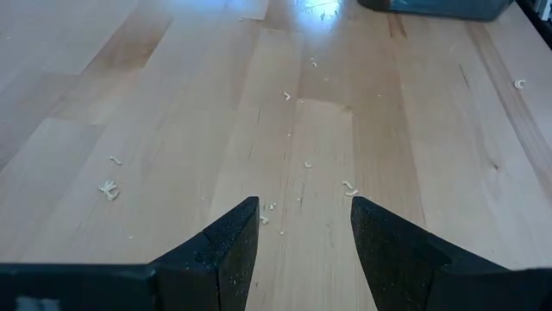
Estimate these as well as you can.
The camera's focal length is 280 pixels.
At what distance from the camera does the point at (433, 288) appear? -> Approximately 0.058 m.
Please tell me the depth of the point at (430, 241) as seen from the camera. -> 0.069 m, roughly.
How far is the point at (203, 142) from me, looking through this camera? -> Depth: 0.213 m.
What's the camera's distance to the point at (285, 33)? -> Around 0.302 m.
I want to know how far the point at (444, 221) is from the camera. -> Looks like 0.190 m.
i need the depth for the point at (519, 264) -> 0.177 m or so.
Could you check if the point at (267, 276) is closer to the camera than 0.3 m? (yes/no) -> yes
